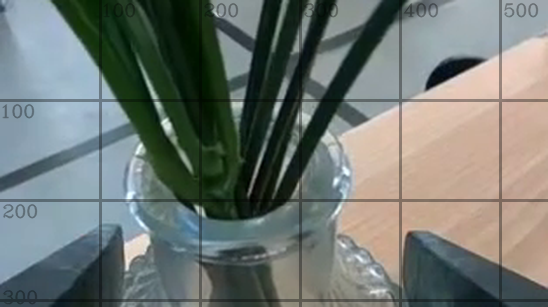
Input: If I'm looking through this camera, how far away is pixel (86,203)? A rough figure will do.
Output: roughly 159 cm
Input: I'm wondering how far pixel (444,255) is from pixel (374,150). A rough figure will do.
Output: roughly 18 cm
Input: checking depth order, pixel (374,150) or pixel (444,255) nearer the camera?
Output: pixel (444,255)
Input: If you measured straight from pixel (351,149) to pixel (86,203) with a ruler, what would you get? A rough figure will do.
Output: roughly 145 cm
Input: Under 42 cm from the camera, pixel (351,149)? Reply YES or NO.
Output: YES
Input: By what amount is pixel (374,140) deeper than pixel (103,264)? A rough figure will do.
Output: roughly 19 cm
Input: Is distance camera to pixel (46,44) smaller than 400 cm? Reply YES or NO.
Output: YES
